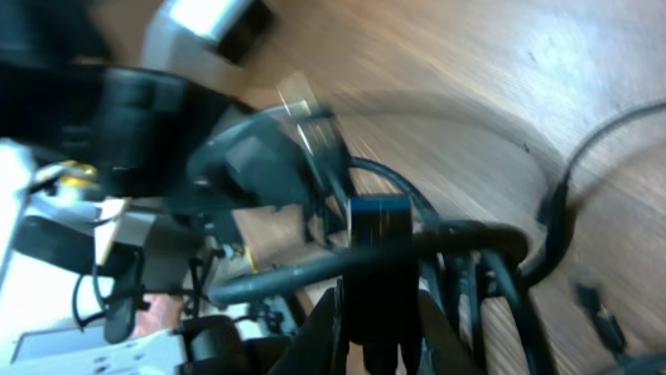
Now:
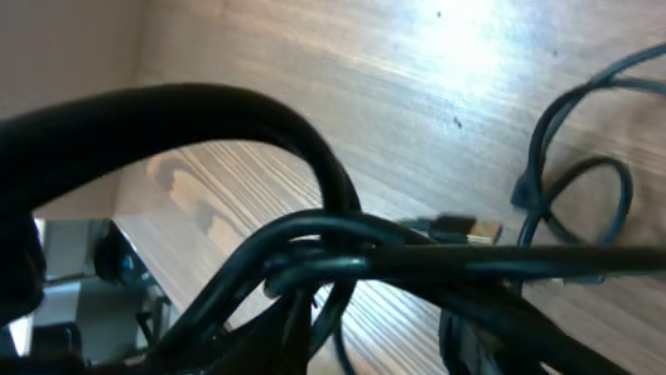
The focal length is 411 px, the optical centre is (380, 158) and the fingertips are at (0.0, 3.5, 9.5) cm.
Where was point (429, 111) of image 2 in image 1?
[505, 134]
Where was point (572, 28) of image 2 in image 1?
[637, 92]
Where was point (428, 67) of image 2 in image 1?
[513, 97]
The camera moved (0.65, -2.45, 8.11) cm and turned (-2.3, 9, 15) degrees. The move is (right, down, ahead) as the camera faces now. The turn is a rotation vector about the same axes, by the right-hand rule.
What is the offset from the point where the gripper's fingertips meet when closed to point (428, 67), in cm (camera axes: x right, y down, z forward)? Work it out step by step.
In image 1: (513, 97)
Lens distortion: small
Without the rotation = (513, 97) rotated by (2.3, -9, -15) degrees = (424, 59)
Disparity in y = 59 - 67 = -8 px, too small to triangulate
Depth: about 32.0 cm
Right of the camera = (x - centre x) * depth / focal length = (428 - 380) * 32.0 / 411 = 3.7 cm
Down from the camera = (y - centre y) * depth / focal length = (67 - 158) * 32.0 / 411 = -7.1 cm
From the fingertips = (right, down, depth) - fingertips = (3.7, -7.1, 32.0) - (0.0, 3.5, 9.5) = (3.7, -10.6, 22.5) cm
Would the fingertips close on that exact spot? no
